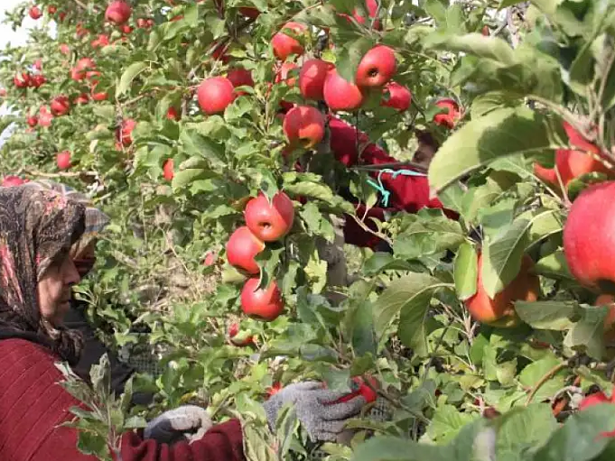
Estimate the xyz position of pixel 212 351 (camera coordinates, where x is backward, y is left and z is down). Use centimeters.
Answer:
(-174, 23, 29)

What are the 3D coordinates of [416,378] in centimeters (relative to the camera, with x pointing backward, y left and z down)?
(-132, -20, 27)

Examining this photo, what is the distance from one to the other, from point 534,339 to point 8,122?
221 centimetres

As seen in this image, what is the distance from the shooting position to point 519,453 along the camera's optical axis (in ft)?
1.59

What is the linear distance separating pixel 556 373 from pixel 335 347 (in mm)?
267

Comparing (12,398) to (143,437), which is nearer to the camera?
(12,398)

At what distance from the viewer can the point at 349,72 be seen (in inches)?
47.9

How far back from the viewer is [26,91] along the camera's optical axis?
5.06 m

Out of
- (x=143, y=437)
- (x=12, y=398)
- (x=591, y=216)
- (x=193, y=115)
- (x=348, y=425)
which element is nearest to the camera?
(x=591, y=216)

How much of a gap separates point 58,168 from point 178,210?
3.04ft

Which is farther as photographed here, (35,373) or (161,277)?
(161,277)

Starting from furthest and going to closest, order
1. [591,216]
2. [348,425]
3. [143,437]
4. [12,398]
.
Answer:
1. [143,437]
2. [12,398]
3. [348,425]
4. [591,216]

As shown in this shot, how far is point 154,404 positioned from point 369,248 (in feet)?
2.70

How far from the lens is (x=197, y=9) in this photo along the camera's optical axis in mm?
1839

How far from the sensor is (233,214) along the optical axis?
67.9 inches

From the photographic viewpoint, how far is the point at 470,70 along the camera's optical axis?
0.60 m

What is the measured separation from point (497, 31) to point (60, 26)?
14.6ft

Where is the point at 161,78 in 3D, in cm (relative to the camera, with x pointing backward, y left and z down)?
(-201, 40, -42)

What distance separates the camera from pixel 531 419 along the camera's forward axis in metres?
0.54

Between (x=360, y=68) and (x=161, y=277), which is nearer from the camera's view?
(x=360, y=68)

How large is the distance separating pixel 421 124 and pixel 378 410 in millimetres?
1045

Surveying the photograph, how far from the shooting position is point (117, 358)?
289cm

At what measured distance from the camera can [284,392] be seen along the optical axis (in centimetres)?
142
